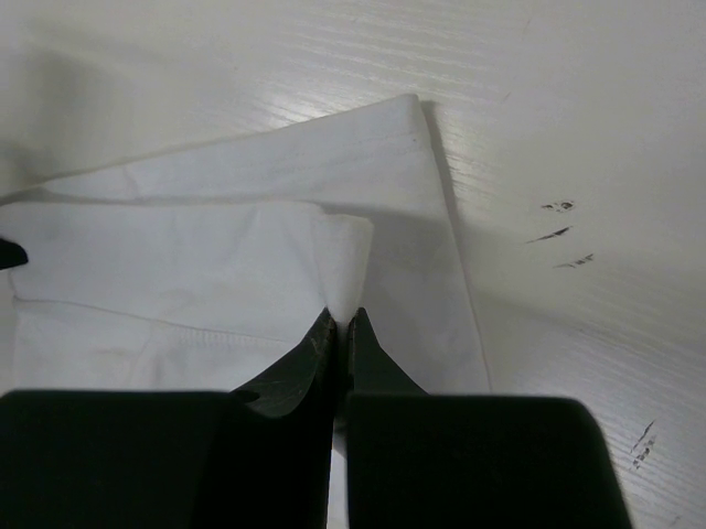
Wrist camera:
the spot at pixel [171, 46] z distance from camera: 0.222 metres.
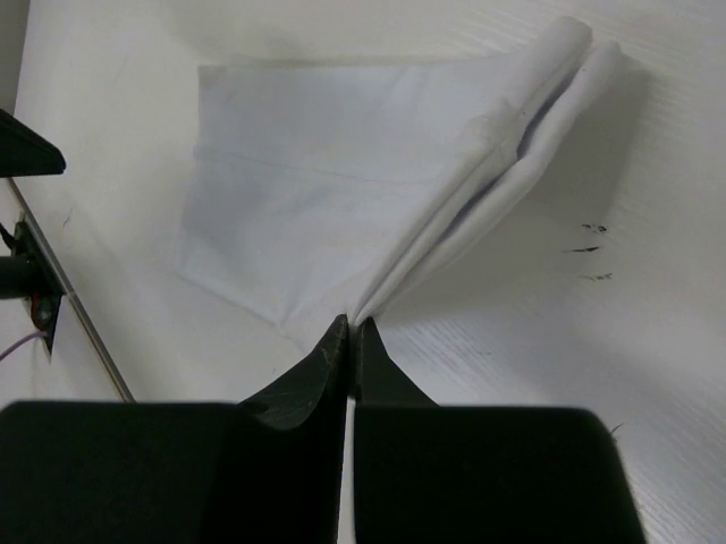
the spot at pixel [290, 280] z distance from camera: 0.317 metres.
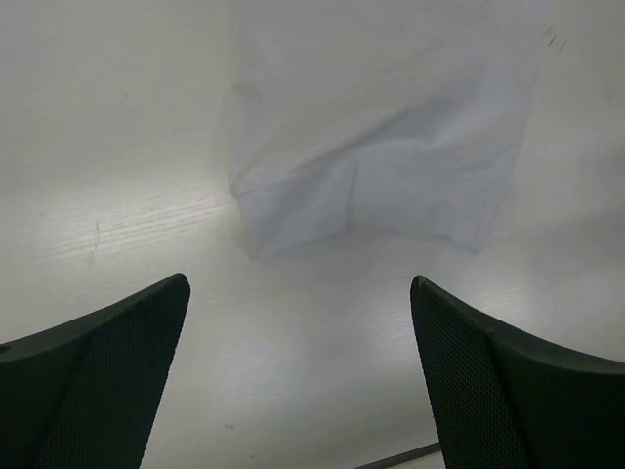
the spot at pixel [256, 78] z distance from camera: 0.356 metres.
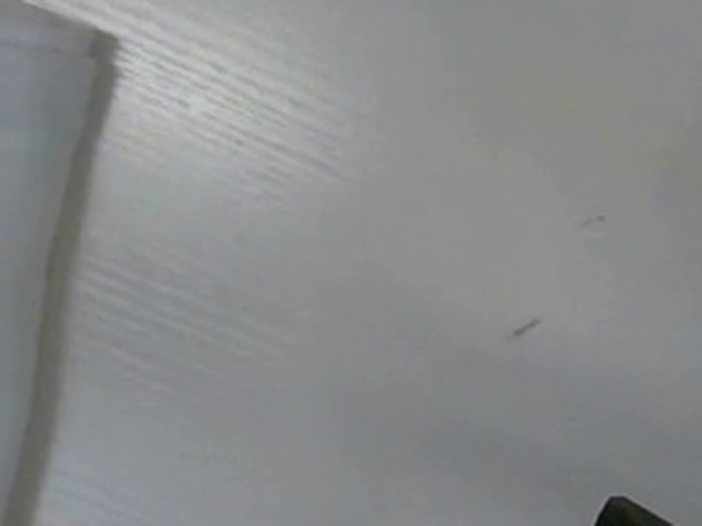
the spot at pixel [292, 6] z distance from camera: 0.310 metres.
